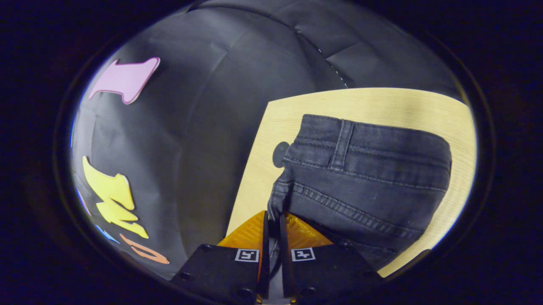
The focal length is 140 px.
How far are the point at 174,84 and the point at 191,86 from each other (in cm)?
5.1

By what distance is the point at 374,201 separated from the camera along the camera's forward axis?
0.264 ft

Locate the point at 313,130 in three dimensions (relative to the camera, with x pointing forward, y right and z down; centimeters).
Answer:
(11.9, 3.7, -2.7)

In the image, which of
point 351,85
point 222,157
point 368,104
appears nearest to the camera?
point 368,104

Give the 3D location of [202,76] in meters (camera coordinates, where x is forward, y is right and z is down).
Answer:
(0.279, -0.191, -0.246)

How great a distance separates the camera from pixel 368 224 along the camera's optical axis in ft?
0.257

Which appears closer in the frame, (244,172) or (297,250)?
(297,250)

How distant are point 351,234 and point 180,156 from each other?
0.380m

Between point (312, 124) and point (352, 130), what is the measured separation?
3.7 centimetres

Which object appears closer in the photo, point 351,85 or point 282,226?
point 282,226

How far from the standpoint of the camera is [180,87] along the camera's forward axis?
252mm

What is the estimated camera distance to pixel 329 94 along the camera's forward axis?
0.215 meters

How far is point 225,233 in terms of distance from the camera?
0.430 metres

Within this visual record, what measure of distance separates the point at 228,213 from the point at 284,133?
0.355 metres

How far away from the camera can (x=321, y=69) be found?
44.4 cm

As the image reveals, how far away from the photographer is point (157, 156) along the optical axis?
0.837ft

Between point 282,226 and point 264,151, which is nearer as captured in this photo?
point 282,226

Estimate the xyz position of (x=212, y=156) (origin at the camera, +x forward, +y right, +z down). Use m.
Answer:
(0.353, -0.166, 0.003)

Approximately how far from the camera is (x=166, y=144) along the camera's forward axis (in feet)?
0.879

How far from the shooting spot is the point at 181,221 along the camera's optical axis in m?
0.326

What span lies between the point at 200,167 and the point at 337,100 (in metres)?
0.368

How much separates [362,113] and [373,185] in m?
0.127

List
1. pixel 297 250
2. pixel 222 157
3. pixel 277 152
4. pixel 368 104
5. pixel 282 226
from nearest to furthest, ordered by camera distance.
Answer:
pixel 297 250
pixel 282 226
pixel 368 104
pixel 277 152
pixel 222 157
